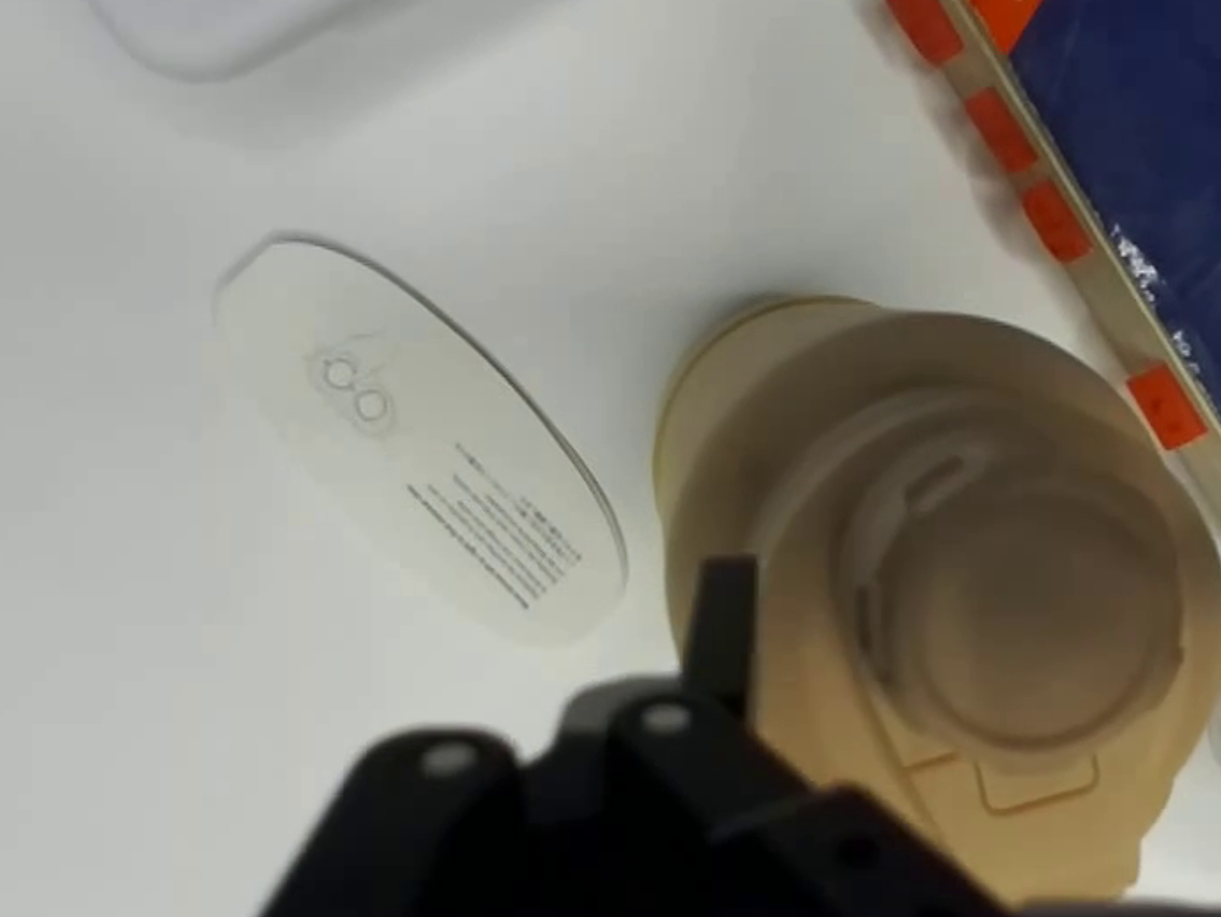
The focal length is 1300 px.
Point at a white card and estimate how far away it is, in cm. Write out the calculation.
Location: (407, 422)
Edge pixels: (246, 264), (600, 618)
Span in the image = √((600 - 246)² + (618 - 264)²) = 501 px
Physical span ≈ 15.0 cm
Distance = focal length · physical span / span in the image = 1300 · 15.0 / 501 = 38.9 cm
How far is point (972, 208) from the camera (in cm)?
40.8
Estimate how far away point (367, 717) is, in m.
0.41
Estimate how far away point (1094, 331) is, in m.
0.42
